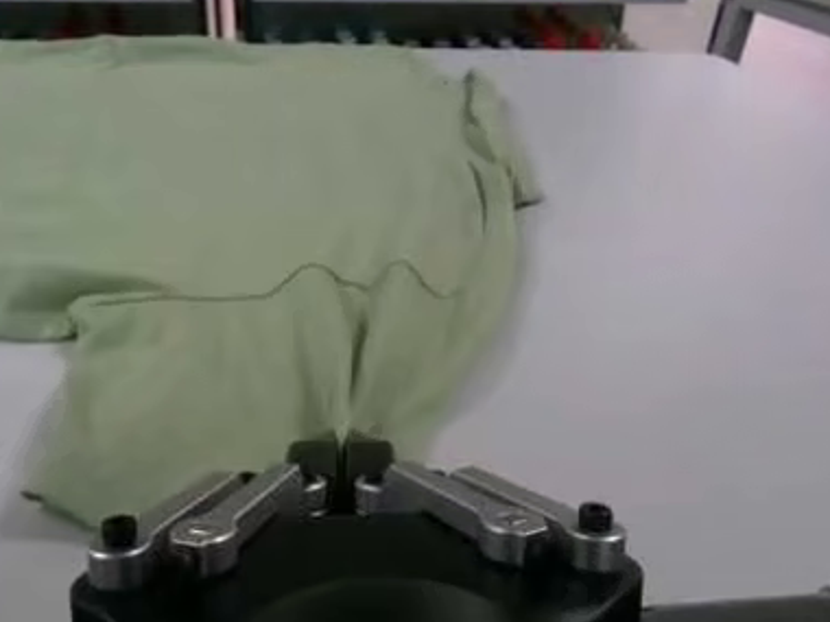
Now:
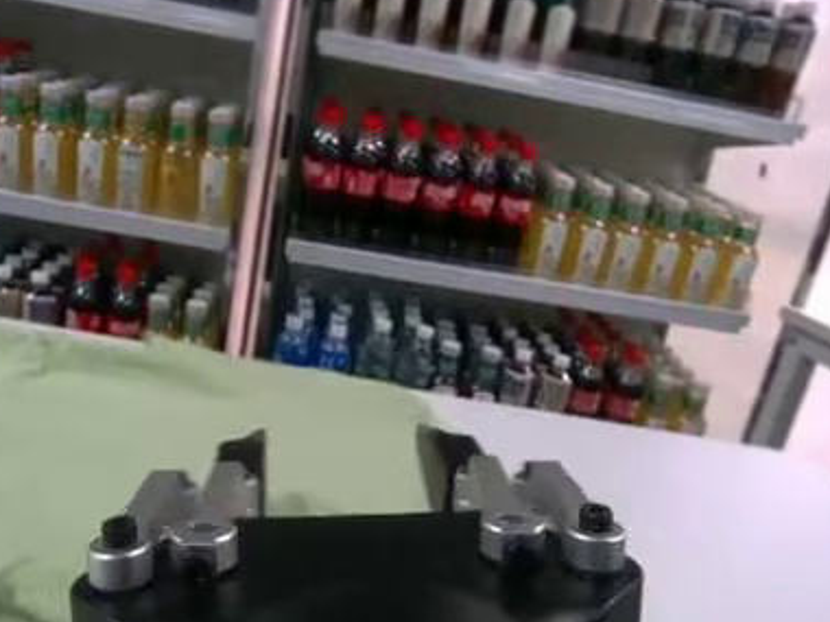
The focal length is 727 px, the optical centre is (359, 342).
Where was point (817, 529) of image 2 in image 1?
[704, 88]
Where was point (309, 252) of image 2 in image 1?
out of view
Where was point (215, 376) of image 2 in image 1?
[241, 55]
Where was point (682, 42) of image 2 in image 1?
out of view
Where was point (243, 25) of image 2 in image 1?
out of view
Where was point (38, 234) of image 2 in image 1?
[4, 23]
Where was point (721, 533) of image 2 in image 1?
[631, 95]
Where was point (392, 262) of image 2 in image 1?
out of view
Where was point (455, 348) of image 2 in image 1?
hidden
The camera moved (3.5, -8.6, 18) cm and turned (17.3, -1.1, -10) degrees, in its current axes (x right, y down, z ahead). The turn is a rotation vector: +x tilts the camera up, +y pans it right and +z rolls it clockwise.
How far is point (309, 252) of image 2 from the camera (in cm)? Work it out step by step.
In image 1: out of view, so can't triangulate
Depth by eye ≈ 128.1 cm
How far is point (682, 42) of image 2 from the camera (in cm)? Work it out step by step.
In image 1: out of view, so can't triangulate
Depth by eye ≈ 126.7 cm
